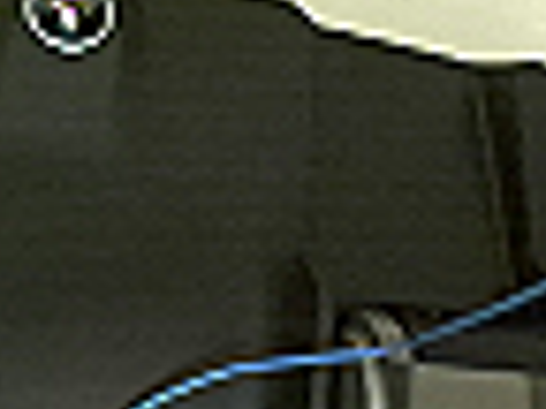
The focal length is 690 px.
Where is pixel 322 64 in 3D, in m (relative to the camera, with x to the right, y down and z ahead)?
(0.041, -0.114, 0.555)

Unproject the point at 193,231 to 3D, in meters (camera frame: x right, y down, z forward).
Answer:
(-0.049, 0.016, 0.449)

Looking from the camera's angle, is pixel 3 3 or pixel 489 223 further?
pixel 489 223

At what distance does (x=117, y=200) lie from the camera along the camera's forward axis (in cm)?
44.4

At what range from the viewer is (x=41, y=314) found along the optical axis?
0.418 meters

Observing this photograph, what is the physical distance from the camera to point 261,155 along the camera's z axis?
1.550ft

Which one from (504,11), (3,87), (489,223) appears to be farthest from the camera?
(504,11)

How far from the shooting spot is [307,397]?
410 millimetres

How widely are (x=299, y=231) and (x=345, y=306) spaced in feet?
0.223

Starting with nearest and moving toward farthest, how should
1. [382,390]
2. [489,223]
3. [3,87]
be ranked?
[382,390]
[3,87]
[489,223]

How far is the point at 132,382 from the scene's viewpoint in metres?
0.417

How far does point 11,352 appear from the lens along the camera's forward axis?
40.8 centimetres

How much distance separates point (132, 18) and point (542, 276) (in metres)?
0.362

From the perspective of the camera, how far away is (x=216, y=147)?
46.8 centimetres

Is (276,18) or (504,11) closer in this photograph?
(276,18)

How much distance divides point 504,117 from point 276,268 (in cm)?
26.7

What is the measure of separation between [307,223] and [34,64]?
0.199 metres

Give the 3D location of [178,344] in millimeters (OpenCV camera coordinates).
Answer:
(-55, 83, 427)

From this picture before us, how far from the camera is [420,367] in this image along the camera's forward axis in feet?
1.172

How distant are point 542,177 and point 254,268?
0.879 ft

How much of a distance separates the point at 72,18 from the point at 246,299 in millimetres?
211

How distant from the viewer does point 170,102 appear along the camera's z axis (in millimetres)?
468

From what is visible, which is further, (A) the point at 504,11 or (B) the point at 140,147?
(A) the point at 504,11
